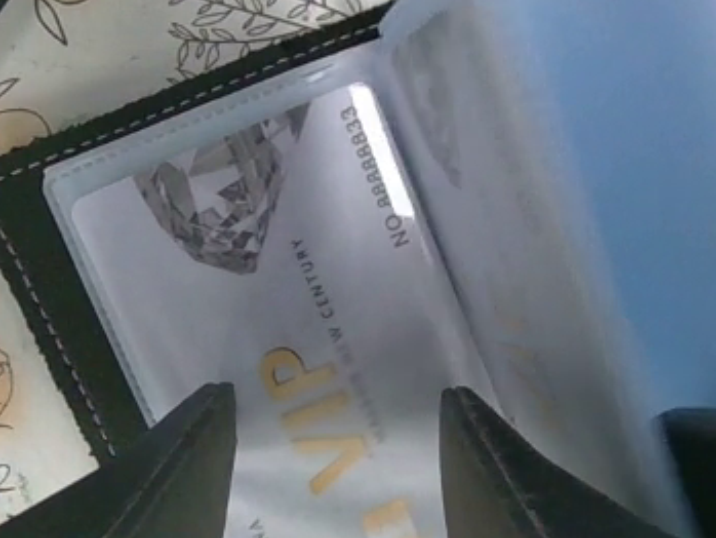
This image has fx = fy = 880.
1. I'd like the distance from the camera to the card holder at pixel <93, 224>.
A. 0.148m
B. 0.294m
A
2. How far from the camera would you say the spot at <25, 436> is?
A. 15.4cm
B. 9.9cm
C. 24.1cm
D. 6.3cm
A
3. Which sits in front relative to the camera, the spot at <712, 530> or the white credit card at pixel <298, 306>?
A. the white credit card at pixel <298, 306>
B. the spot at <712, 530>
B
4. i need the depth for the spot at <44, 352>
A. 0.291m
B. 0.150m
B
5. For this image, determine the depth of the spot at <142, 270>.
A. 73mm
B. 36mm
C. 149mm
C
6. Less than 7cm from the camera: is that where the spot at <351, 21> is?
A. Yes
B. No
B
